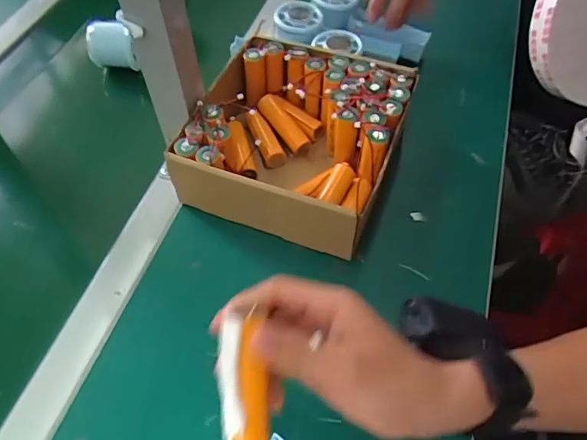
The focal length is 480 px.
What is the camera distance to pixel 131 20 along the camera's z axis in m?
0.38

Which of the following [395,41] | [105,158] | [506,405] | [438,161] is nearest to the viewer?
[506,405]

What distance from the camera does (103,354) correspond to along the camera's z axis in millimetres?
400

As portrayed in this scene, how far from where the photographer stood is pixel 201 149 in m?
0.42

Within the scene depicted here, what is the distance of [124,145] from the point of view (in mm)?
725

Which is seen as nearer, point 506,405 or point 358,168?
point 506,405

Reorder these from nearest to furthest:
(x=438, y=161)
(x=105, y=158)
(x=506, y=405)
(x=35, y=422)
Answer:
(x=506, y=405), (x=35, y=422), (x=438, y=161), (x=105, y=158)

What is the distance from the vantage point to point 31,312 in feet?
2.95

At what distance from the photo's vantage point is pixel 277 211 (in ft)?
1.36

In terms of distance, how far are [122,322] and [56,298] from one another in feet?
1.86

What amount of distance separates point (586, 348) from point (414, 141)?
258 mm

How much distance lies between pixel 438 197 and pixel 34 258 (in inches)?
29.86

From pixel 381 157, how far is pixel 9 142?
0.55 metres

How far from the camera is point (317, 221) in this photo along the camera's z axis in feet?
1.34

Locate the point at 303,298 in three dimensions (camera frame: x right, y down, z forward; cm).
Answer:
(0.6, 4.5, 27.7)

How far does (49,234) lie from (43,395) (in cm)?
49.7

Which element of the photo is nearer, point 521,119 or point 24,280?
point 521,119

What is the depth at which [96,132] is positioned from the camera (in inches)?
27.54

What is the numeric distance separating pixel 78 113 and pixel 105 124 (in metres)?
0.04

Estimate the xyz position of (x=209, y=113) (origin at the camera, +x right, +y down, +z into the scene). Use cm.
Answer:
(-7.9, -10.1, 44.9)

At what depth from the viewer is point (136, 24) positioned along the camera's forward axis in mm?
379

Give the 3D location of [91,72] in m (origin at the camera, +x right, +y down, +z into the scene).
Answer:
(-0.262, -0.192, 0.610)

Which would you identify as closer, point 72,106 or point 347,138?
point 347,138
